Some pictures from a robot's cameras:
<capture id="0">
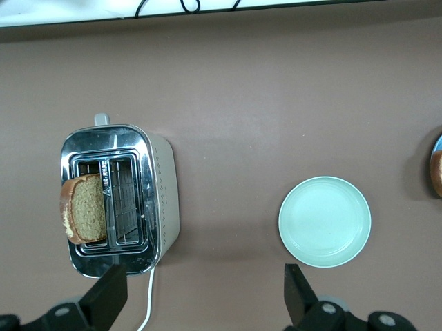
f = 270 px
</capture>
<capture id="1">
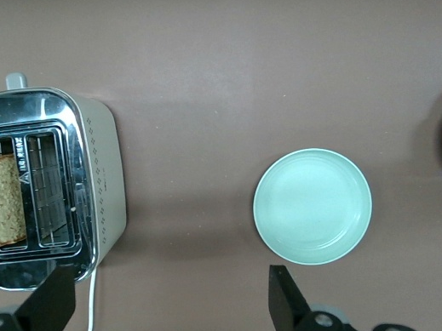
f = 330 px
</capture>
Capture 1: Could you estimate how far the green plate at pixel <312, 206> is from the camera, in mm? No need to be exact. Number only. 568
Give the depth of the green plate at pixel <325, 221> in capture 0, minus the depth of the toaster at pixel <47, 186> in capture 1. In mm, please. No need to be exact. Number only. 153
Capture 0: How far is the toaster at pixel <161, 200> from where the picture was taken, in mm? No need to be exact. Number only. 450
